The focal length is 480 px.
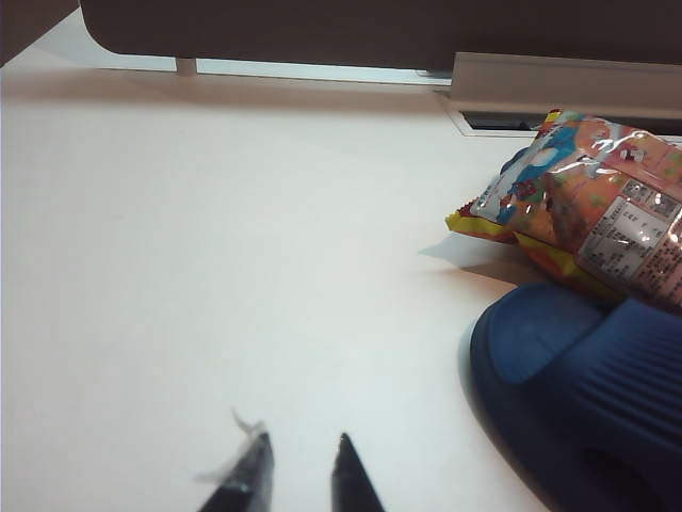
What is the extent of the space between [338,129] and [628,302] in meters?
0.339

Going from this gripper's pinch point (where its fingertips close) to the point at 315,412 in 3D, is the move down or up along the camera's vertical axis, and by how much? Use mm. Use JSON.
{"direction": "down", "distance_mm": 37}

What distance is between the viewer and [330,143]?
477mm

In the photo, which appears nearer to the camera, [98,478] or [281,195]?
[98,478]

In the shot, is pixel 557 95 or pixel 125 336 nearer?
pixel 125 336

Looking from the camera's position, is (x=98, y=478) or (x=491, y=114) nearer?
(x=98, y=478)

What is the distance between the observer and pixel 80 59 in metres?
0.612

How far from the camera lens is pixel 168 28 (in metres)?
0.552

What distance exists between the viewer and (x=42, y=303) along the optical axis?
27.7 centimetres

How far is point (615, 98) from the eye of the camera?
63.2 centimetres

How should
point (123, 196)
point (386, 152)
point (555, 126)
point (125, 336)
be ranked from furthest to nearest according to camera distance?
1. point (386, 152)
2. point (123, 196)
3. point (555, 126)
4. point (125, 336)

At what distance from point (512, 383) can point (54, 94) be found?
539 millimetres

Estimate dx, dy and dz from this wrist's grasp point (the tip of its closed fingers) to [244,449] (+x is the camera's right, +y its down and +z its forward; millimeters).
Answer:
(-38, 48, 123)

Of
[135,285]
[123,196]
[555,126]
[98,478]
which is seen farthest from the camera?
[123,196]

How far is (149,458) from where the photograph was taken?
0.691 feet

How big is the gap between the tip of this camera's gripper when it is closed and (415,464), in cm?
14.1

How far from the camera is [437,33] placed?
0.588 metres

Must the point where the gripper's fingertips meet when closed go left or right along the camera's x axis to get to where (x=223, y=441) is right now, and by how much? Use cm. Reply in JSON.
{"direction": "left", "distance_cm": 4.8}

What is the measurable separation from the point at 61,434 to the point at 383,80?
0.558 m

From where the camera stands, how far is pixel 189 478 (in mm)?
205

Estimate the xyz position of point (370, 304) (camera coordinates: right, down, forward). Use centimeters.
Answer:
(1.3, 2.9, 29.9)

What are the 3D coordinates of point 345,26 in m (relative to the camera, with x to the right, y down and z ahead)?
(-0.005, -0.271, 0.571)

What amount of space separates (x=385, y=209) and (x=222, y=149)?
169 millimetres

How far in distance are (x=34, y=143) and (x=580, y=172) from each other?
440 millimetres

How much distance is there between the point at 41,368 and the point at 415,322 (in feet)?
0.655

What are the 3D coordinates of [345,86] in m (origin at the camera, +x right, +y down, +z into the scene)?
(-0.005, -0.215, 0.613)

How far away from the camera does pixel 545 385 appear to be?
21.2 cm
